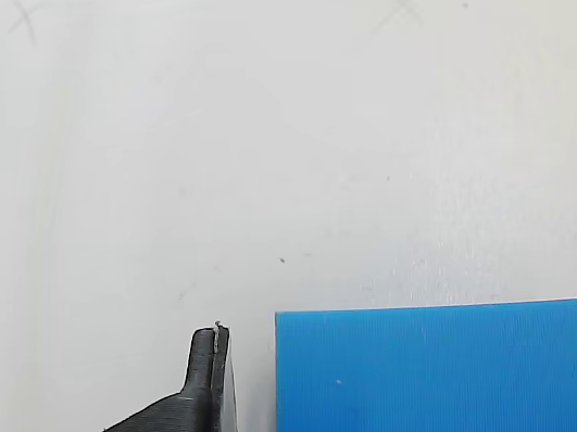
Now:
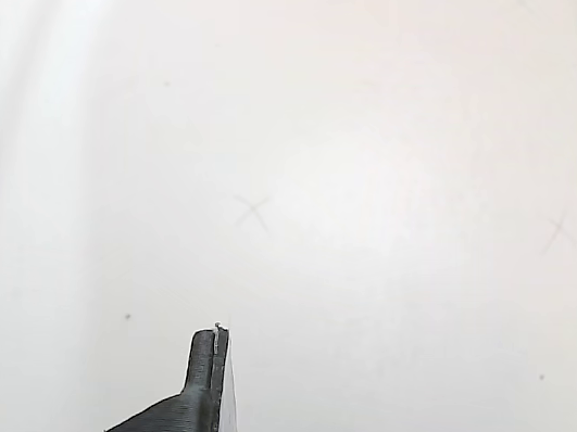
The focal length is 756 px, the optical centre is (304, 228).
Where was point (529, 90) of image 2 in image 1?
out of view
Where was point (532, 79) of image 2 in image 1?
out of view
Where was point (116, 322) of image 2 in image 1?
out of view
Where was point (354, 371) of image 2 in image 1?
out of view
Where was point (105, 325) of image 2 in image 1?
out of view
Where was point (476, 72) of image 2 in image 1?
out of view
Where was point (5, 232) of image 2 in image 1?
out of view
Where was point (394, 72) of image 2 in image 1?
out of view
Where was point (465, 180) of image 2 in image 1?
out of view
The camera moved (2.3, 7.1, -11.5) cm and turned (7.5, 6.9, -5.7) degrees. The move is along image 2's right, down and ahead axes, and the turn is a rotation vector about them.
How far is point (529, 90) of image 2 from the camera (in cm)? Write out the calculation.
Same point in image 1: out of view, so can't triangulate
Depth ≈ 27.8 cm
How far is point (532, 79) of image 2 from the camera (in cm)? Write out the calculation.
Same point in image 1: out of view, so can't triangulate
Depth ≈ 28.1 cm
